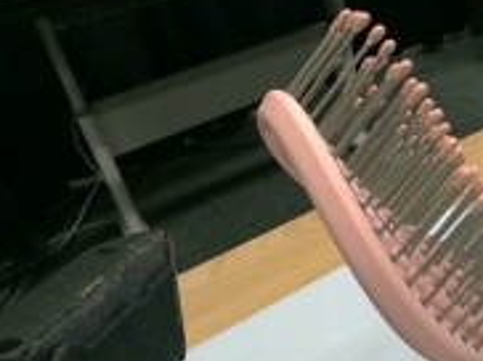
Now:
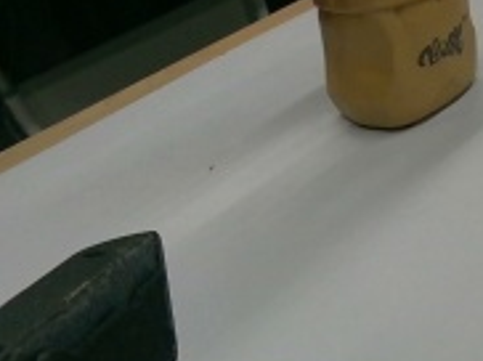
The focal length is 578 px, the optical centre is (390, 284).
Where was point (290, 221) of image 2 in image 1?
out of view
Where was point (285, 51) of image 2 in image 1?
hidden
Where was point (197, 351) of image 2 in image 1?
out of view
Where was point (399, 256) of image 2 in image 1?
out of view
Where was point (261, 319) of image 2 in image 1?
out of view
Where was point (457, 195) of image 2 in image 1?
out of view
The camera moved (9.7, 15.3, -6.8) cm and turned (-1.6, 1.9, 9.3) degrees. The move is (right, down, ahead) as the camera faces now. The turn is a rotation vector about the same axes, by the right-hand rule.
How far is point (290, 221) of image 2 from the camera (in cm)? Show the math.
Same point in image 1: out of view, so can't triangulate
Estimated depth ≈ 26.2 cm
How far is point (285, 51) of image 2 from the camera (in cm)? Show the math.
Same point in image 1: hidden, so can't triangulate
Estimated depth ≈ 42.9 cm
